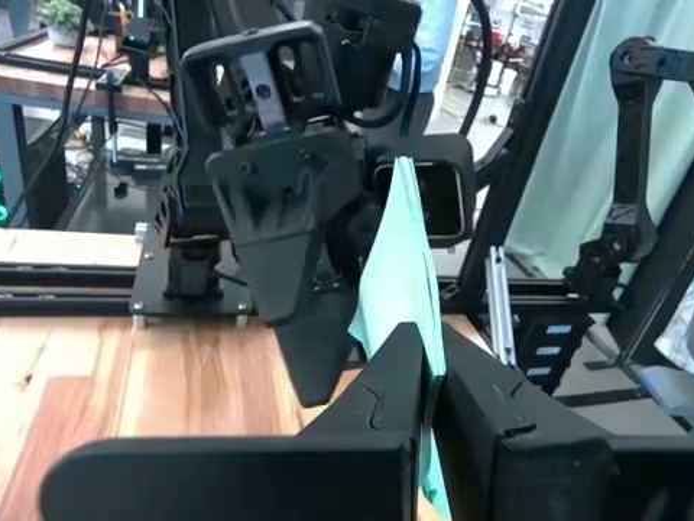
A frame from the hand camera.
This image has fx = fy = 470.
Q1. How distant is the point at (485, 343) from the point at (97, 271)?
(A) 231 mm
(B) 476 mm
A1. (B) 476 mm

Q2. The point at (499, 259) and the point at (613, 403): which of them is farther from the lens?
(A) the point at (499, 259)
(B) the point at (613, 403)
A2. (B) the point at (613, 403)

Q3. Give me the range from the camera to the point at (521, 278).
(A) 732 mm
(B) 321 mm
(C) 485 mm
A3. (A) 732 mm

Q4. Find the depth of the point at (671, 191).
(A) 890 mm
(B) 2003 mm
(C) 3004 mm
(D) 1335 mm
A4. (B) 2003 mm

